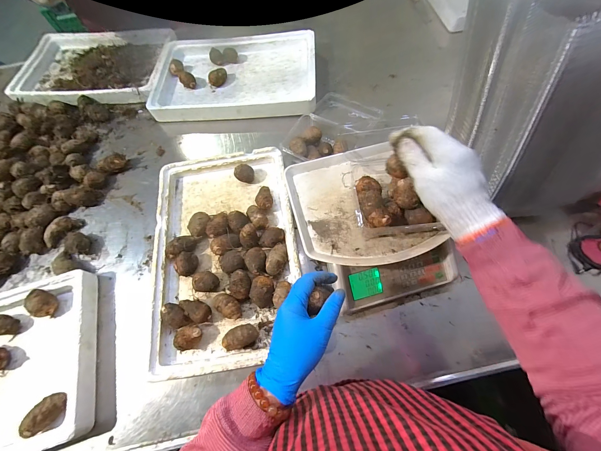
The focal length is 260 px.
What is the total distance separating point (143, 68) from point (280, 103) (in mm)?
517

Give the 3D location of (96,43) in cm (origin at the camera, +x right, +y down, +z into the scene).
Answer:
(-73.2, -65.1, 94.1)

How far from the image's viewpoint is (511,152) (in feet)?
1.41

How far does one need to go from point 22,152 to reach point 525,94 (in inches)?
43.77

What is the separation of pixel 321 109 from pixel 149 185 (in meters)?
0.52

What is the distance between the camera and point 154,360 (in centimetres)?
47.0

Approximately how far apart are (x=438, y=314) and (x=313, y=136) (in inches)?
19.33

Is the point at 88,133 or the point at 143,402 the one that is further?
the point at 88,133

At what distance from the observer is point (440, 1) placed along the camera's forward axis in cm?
91.6

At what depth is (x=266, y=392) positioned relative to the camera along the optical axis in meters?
0.27

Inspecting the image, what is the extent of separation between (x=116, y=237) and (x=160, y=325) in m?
0.27

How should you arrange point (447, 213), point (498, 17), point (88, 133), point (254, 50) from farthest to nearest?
point (254, 50), point (88, 133), point (498, 17), point (447, 213)

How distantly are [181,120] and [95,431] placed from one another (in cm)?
75.1

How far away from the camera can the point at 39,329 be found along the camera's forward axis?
53.8 centimetres

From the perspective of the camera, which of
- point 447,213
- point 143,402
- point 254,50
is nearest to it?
point 447,213

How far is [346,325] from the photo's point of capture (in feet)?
1.70

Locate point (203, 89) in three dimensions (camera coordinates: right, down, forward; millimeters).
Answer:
(-300, -419, 812)

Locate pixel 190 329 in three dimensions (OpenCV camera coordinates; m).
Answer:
(-0.200, 0.189, 0.477)

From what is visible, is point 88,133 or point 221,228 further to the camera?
point 88,133

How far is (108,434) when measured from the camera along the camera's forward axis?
0.46m

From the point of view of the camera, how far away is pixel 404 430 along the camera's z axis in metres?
0.21

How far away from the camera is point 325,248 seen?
45.5cm
